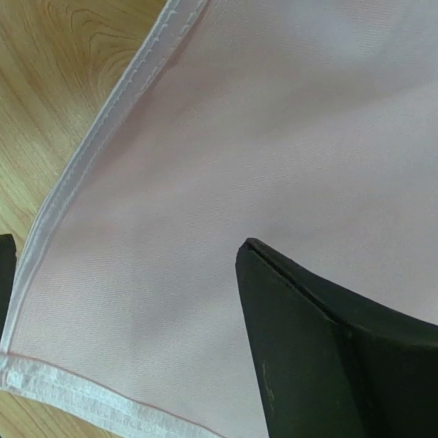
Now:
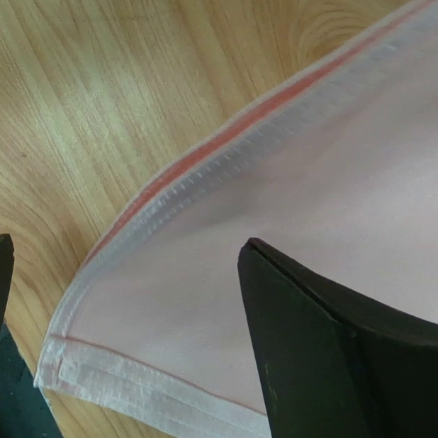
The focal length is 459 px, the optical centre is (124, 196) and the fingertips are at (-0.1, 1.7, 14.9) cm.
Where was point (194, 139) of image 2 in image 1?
[36, 175]
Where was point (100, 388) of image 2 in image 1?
[41, 391]
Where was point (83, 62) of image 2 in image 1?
out of view
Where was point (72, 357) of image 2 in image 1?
[15, 368]
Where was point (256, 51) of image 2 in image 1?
[66, 96]
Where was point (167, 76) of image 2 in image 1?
[5, 130]
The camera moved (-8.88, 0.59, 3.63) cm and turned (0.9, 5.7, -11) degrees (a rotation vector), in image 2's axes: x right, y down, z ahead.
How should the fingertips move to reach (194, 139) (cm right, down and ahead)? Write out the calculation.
Same point in image 1: (36, 175)
Lens distortion: small
With the camera's turn undone = (36, 175) rotated by (-0.9, -5.7, 11) degrees = (-7, 161)
Disparity in x = -7 - 194 = -201 px
Pixels from centre = -7 - 124 = -131 px
Depth = (focal length * move right - pixels from centre * move ahead) / disparity = (459 * (-8.88) - (-131) * 3.63) / (-201) = (-4075.92 - (-475.53)) / (-201) = -3600.39 / (-201) = 17.9 cm
Right of the camera = (x - centre x) * depth / focal length = (194 - 124) * 17.9 / 459 = 2.7 cm
Down from the camera = (y - centre y) * depth / focal length = (139 - 196) * 17.9 / 459 = -2.2 cm
Offset = (right, down, depth) - fingertips = (2.7, -2.2, 17.9) - (-0.1, 1.7, 14.9) = (2.8, -3.9, 3.0) cm
Would the fingertips close on that exact spot? no
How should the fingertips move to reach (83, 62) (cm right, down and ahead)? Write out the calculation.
Same point in image 1: out of view, so can't triangulate
Depth by eye ≈ 18.2 cm
Right of the camera = (x - centre x) * depth / focal length = (83 - 124) * 18.2 / 459 = -1.6 cm
Down from the camera = (y - centre y) * depth / focal length = (62 - 196) * 18.2 / 459 = -5.3 cm
Offset = (right, down, depth) - fingertips = (-1.6, -5.3, 18.2) - (-0.1, 1.7, 14.9) = (-1.5, -7.0, 3.3) cm
Would the fingertips close on that exact spot? no
